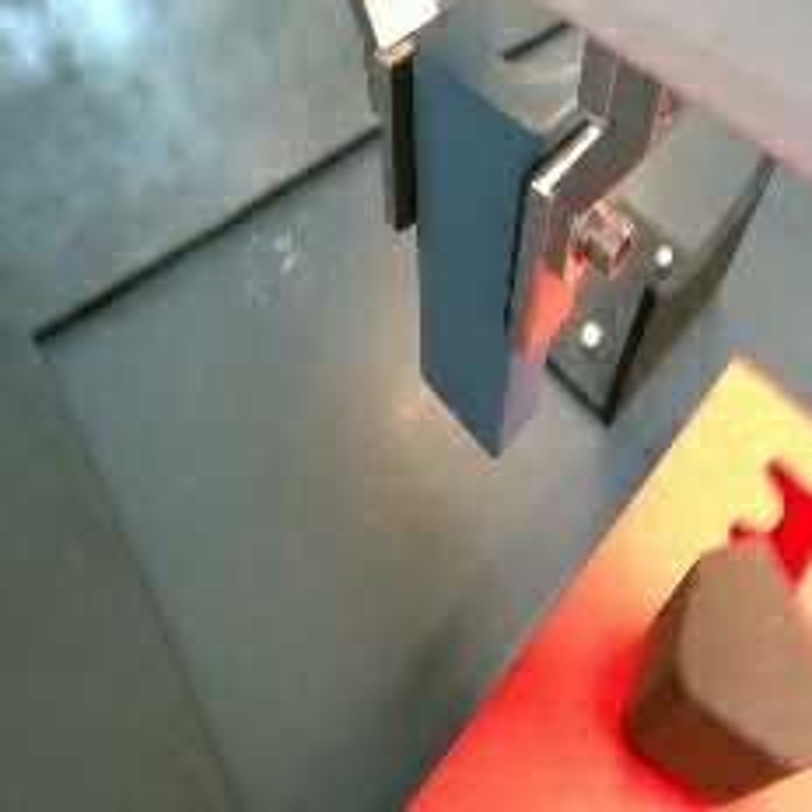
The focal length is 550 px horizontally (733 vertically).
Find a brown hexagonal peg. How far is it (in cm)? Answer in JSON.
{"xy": [736, 694], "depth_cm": 12.7}
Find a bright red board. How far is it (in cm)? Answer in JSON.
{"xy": [547, 736], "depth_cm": 16.7}
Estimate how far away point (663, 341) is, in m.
0.283
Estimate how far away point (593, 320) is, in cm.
31.4
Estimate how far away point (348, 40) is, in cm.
37.8
